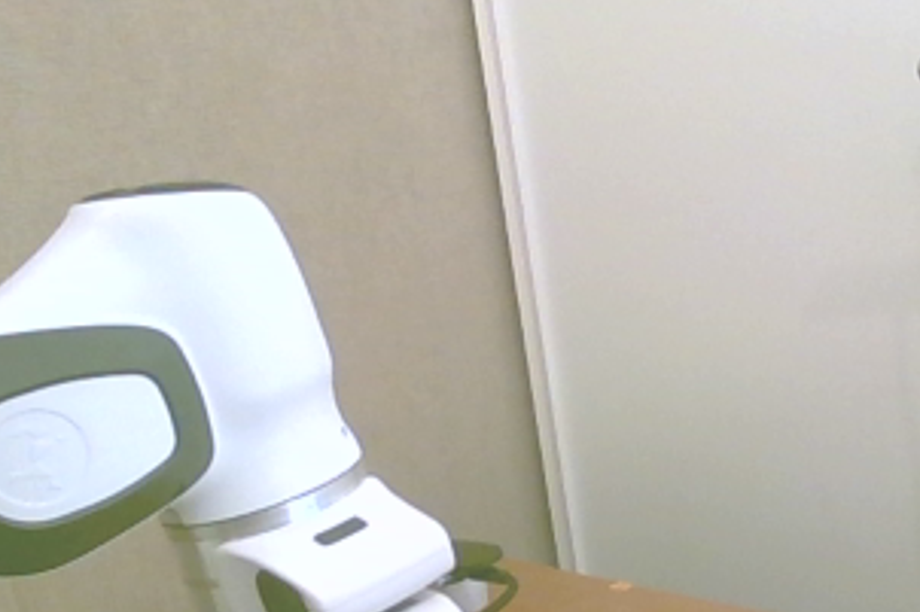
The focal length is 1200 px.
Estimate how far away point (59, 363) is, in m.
0.41
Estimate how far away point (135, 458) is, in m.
0.43
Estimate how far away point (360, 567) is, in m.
0.46
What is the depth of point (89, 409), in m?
0.42
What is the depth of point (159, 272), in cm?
45.0
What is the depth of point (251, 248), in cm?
46.9
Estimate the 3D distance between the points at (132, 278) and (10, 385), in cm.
6.4
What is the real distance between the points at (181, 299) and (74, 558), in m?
0.10
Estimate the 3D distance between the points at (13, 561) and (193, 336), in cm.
10.2
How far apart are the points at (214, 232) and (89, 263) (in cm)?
4.6
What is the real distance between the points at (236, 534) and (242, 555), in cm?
1.0
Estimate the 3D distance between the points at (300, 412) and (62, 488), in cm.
9.8
